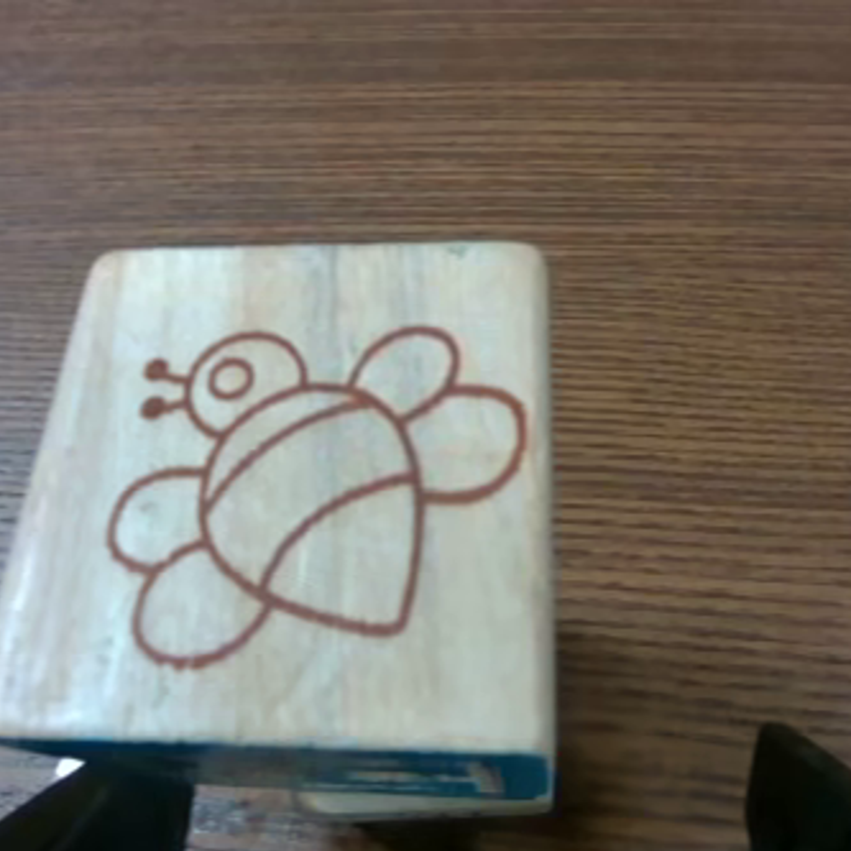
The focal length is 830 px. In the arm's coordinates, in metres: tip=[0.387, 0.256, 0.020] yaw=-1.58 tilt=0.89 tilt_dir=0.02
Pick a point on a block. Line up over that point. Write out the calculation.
Block: pixel (272, 617)
Spot straight below the gripper: (471, 761)
Error right in the picture ≈ -0.008 m
Error up in the picture ≈ 0.002 m
Picture right, in the arm's axes = (cos(yaw), sin(yaw)) = (cos(-1.58), sin(-1.58)) = (-0.009, -1.000)
Picture up, in the arm's axes = (-sin(yaw), cos(yaw)) = (1.000, -0.009)
Move = error right * picture right + error up * picture up = -0.008 * (-0.009, -1.000) + 0.002 * (1.000, -0.009) = (0.002, 0.008) m
Goal = tip + move = (0.387, 0.256) + (0.002, 0.008) = (0.389, 0.264) m
Distance to move = sqrt(0.002^2 + 0.008^2) = 0.008 m
Already lined up (within 0.02 m)? 0.008 < 0.02, so yes
